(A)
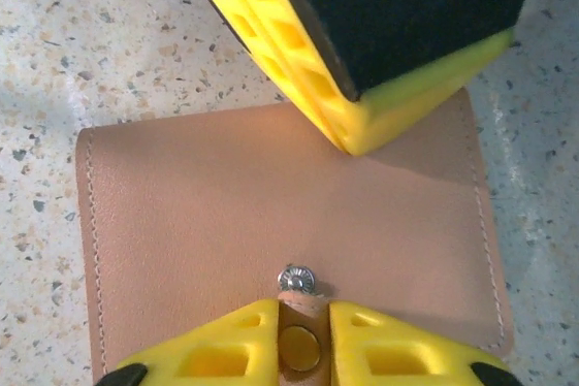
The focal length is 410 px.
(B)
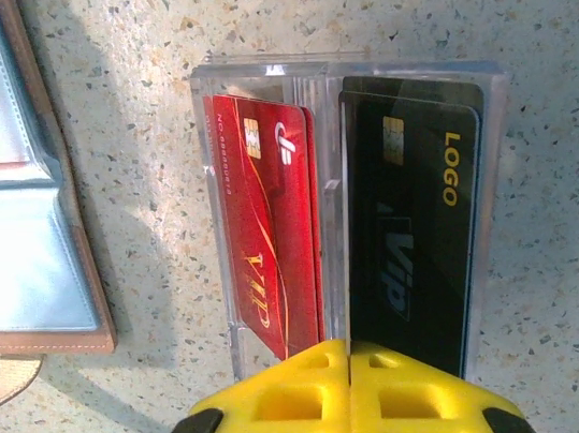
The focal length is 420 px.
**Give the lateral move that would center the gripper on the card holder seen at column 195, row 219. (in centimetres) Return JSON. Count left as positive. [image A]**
{"left_cm": 2.7}

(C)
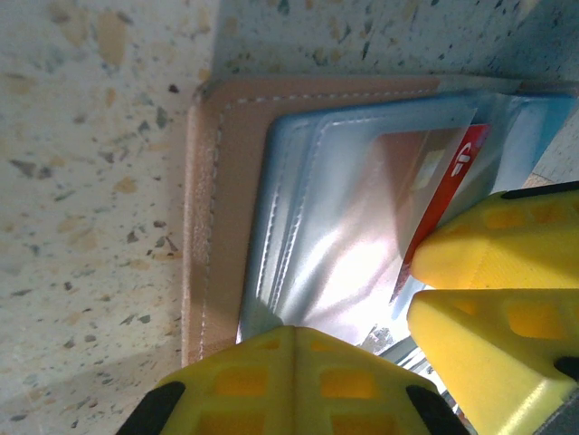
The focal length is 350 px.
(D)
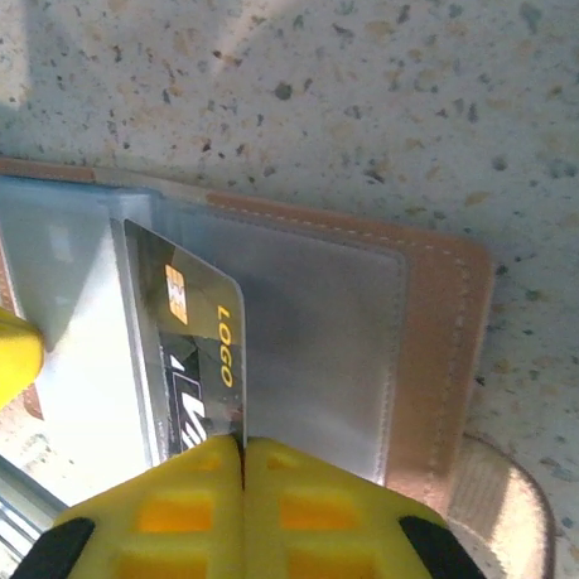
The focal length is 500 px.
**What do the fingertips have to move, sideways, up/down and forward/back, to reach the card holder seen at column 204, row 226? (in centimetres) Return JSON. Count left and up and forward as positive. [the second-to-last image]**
{"left_cm": 1.6, "up_cm": 4.3, "forward_cm": -1.3}

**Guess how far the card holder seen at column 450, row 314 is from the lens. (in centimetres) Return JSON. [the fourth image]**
{"value_cm": 9.2}

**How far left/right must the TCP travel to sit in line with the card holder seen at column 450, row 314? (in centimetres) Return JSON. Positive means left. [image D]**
{"left_cm": -3.8}

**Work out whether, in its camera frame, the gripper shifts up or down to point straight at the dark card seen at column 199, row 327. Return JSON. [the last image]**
{"value": "up"}

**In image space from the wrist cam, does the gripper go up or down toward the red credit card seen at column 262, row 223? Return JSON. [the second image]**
{"value": "up"}

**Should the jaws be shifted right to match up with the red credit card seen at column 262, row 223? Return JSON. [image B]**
{"value": false}

